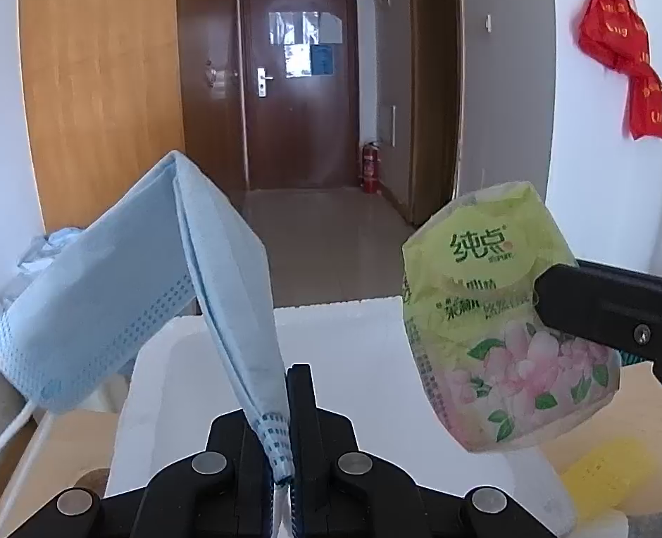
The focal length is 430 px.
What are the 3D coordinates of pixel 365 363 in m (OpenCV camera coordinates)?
(0.022, 0.056, 0.258)

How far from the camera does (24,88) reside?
1.11m

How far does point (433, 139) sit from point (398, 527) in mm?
2902

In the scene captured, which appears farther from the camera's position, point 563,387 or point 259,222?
point 259,222

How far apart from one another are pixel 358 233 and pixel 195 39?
1742 mm

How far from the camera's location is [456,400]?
0.13m

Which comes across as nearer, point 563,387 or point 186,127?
point 563,387

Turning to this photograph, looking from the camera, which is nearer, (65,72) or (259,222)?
(65,72)

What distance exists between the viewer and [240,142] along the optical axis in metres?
3.27

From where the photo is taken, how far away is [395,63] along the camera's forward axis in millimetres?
2995

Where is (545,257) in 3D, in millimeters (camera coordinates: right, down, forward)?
(65, -3, 120)

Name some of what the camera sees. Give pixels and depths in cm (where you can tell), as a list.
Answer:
- open white foam box (346, 332): 25.0 cm
- blue face mask (149, 296)
- tissue pack (494, 339): 12.3 cm

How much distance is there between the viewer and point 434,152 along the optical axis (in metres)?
2.77

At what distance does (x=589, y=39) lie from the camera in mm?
1123

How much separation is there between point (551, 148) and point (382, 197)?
2330 mm

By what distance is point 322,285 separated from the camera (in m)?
2.23

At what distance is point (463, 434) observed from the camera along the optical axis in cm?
12.6

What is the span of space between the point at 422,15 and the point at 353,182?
5.927 ft
